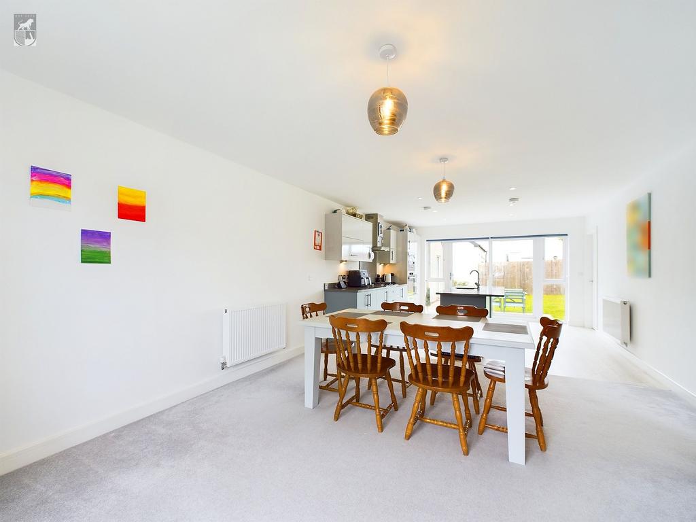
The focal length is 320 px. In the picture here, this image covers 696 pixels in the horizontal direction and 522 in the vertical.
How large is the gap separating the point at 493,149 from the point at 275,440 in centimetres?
324

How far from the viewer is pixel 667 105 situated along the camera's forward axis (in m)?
2.36

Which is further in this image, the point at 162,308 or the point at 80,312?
the point at 162,308

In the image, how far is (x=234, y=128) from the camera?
9.12ft

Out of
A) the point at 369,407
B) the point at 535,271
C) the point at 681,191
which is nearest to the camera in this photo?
the point at 369,407

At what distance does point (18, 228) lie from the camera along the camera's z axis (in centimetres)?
206

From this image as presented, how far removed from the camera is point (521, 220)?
773 cm

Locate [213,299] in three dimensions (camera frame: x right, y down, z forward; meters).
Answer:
(-1.44, 0.41, 3.43)

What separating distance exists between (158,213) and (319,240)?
8.77ft

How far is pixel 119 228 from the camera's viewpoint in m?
2.59

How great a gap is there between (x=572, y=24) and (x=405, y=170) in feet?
7.79

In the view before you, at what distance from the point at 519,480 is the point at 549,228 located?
6.94 m

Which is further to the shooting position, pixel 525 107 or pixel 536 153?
pixel 536 153

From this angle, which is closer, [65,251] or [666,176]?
[65,251]

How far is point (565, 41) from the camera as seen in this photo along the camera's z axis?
66.1 inches

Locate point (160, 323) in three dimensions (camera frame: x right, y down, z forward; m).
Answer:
(-1.69, 0.56, 2.89)

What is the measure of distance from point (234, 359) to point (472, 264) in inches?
271

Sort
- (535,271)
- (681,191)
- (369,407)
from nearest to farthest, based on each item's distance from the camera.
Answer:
1. (369,407)
2. (681,191)
3. (535,271)

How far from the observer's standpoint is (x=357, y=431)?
2.46m

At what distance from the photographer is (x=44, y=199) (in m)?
2.17

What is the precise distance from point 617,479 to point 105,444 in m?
3.37

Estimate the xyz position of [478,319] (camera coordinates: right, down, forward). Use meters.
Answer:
(1.22, 0.55, 3.02)

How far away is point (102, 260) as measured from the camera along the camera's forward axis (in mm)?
2477
